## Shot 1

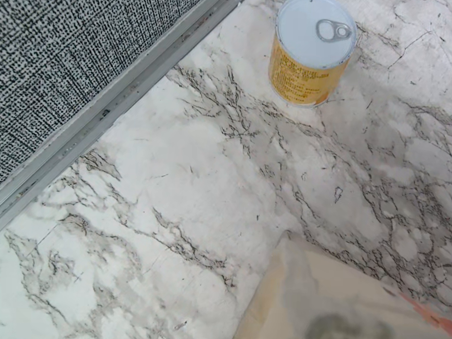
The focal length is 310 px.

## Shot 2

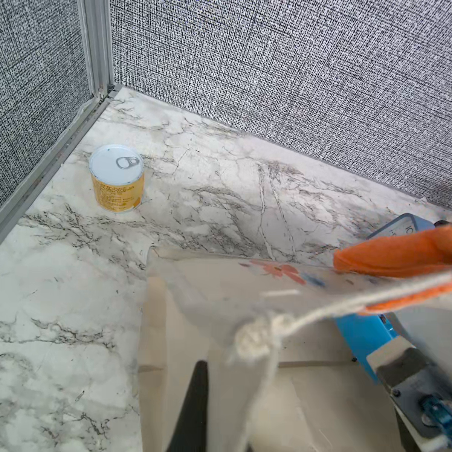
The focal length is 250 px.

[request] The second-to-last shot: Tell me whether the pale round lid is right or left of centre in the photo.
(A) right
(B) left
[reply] A
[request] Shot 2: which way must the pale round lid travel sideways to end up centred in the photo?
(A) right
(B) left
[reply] A
